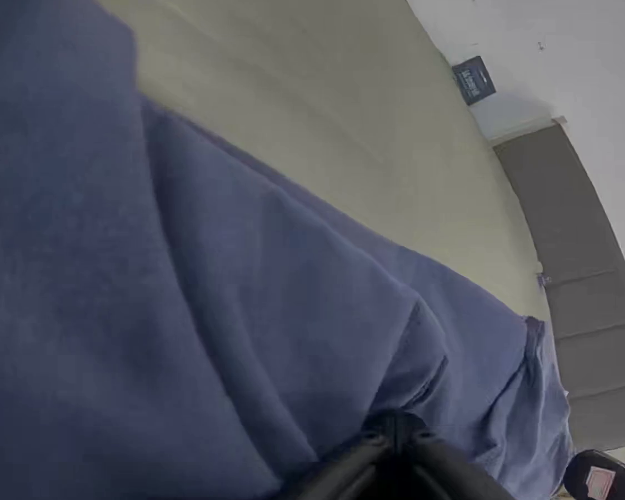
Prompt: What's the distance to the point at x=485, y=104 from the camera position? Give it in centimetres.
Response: About 95.8 centimetres.

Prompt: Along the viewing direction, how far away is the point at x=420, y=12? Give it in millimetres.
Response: About 722 millimetres.

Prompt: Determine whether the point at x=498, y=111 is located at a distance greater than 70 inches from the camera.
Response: No.

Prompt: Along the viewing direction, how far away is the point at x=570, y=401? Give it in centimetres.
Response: About 51.9 centimetres.

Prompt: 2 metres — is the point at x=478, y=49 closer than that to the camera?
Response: Yes.

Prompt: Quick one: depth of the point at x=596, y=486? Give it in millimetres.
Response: About 97 millimetres.

